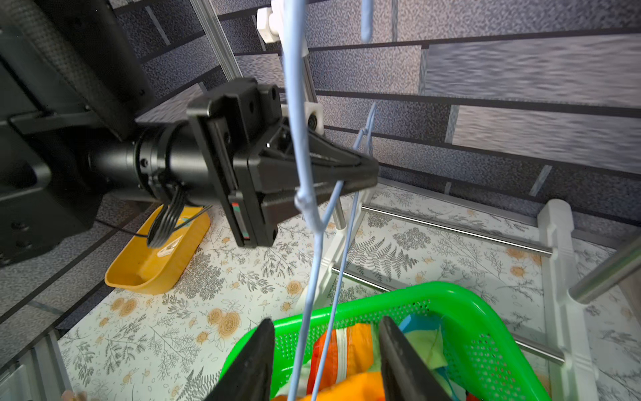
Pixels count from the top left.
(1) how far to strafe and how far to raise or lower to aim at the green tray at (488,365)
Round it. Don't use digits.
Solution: right by twenty-two centimetres, down by twenty-two centimetres
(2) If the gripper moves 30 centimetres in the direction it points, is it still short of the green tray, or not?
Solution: no
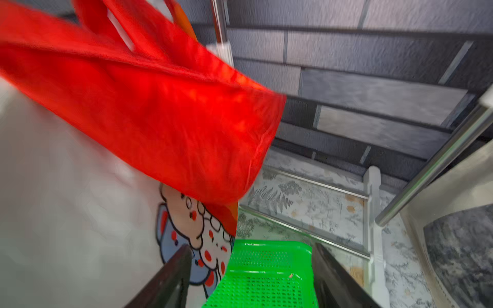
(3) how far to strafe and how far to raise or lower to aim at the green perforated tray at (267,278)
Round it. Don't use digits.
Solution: right by four centimetres, down by thirty-four centimetres
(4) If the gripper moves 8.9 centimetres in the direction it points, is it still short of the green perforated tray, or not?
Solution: yes
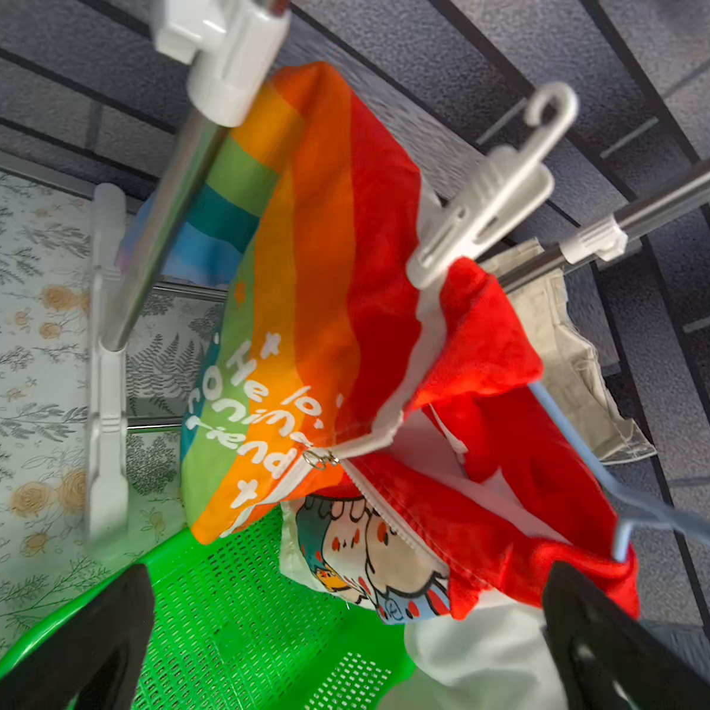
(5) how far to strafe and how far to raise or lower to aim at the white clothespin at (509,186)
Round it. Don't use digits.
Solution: right by five centimetres, up by seven centimetres
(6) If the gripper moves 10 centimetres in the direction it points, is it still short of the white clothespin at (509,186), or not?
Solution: no
